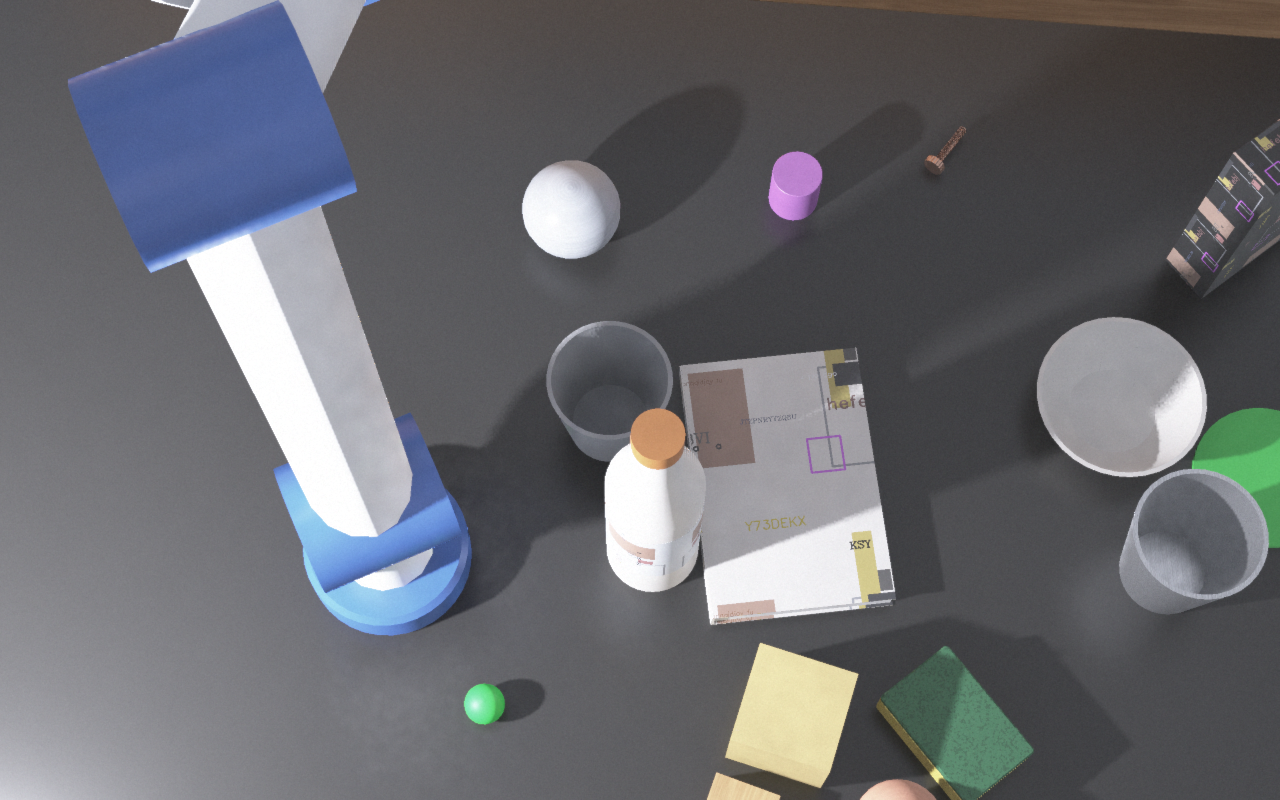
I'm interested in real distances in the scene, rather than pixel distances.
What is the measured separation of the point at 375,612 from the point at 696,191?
375 millimetres

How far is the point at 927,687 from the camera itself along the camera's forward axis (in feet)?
4.096

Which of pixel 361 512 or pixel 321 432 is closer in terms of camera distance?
pixel 321 432

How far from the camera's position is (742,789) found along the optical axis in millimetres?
1234

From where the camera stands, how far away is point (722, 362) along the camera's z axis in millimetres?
1335

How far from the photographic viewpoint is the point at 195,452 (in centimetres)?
132.9

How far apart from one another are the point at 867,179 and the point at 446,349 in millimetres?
319

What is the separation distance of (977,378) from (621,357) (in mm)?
245

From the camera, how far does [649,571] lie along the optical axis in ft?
4.104

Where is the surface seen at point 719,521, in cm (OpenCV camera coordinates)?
(5.2, 7.9, 129.7)

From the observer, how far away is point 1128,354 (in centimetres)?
134.5

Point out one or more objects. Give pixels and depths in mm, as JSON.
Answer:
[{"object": "cylinder", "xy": [795, 185], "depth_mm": 1356}]

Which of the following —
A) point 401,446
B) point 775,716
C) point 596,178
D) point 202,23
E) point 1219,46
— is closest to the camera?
point 202,23

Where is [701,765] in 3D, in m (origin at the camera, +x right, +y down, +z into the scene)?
(0.039, 0.231, 1.261)

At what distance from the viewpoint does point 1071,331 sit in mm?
1327

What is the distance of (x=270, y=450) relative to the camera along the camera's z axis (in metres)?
1.330

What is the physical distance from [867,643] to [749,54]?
17.19 inches

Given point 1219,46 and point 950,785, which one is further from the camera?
point 1219,46
